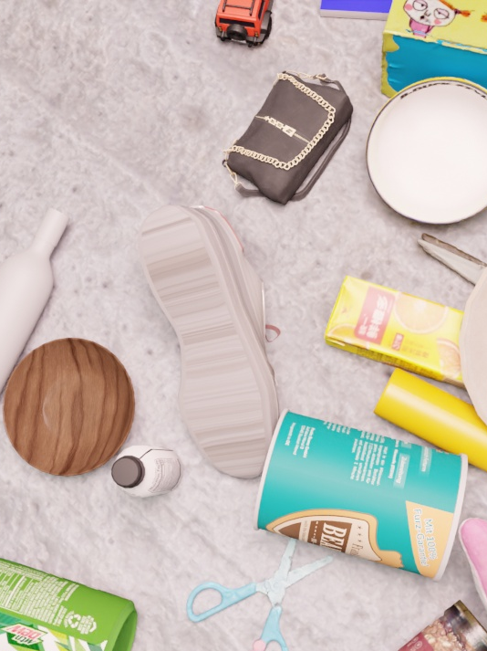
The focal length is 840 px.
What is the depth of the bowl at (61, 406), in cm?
73.7
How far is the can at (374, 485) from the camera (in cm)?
65.6
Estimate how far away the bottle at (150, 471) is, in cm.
67.6
